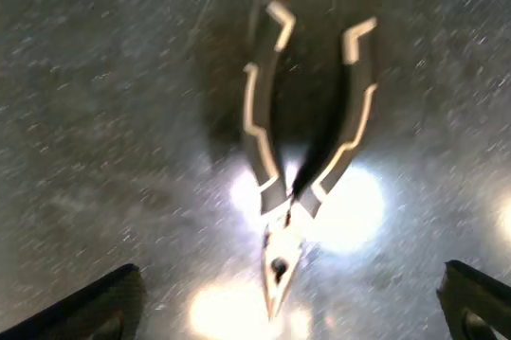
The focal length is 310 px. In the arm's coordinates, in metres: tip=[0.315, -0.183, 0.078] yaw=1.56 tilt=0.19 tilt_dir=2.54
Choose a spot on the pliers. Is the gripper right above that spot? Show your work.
Pliers: at (289, 207)
Where the gripper would land: (280, 210)
Offset right in the picture ≈ 0.005 m
Offset up in the picture ≈ -0.001 m
Picture right, in the arm's axes = (cos(yaw), sin(yaw)) = (cos(1.56), sin(1.56)) = (0.011, 1.000)
Picture up, in the arm's axes = (-sin(yaw), cos(yaw)) = (-1.000, 0.011)
Move = offset right × picture right + offset up × picture up = 0.005 × (0.011, 1.000) + (-0.001) × (-1.000, 0.011) = (0.001, 0.005) m
Target = tip + move = (0.315, -0.183) + (0.001, 0.005) = (0.316, -0.178) m
Distance to move = √(0.001² + 0.005²) = 0.005 m
Lined up (within 0.02 m)? 0.005 < 0.02, so yes
